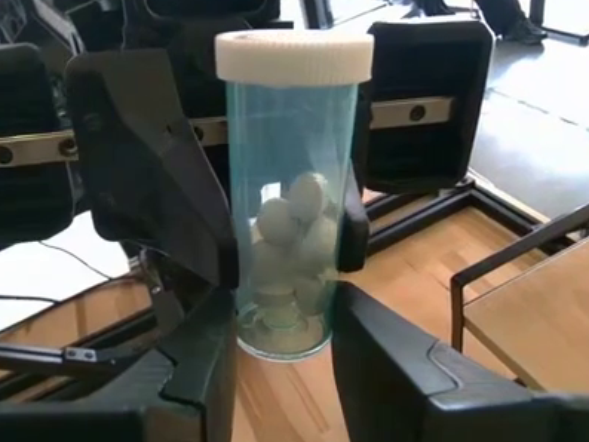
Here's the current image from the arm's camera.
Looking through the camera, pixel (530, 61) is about 269.6 centimeters away.
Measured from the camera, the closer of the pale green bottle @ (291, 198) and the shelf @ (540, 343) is the pale green bottle.
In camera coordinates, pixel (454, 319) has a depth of 35.1 centimeters.
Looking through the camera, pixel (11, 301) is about 68.7 centimeters away.
